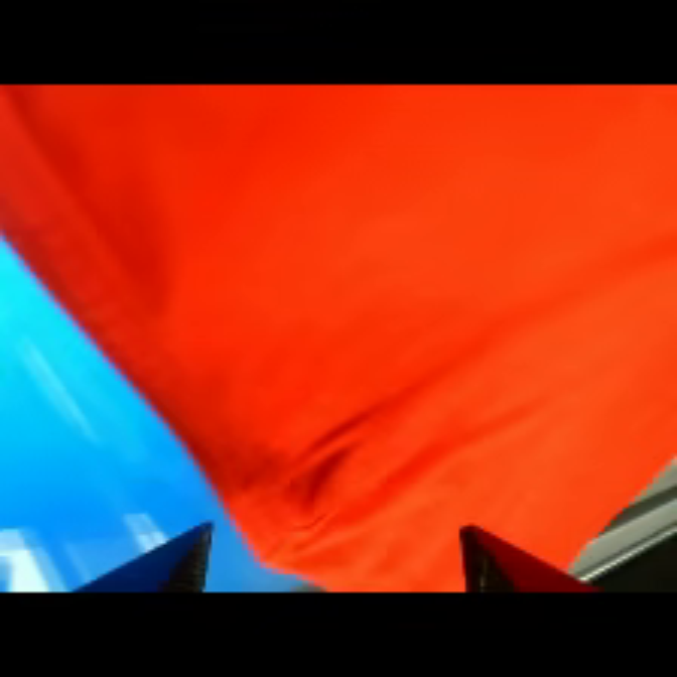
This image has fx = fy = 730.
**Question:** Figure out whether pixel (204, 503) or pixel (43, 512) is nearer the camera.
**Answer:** pixel (43, 512)

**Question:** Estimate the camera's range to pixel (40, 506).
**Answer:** 0.166 metres

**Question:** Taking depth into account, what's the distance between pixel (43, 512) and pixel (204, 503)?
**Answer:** 0.047 metres

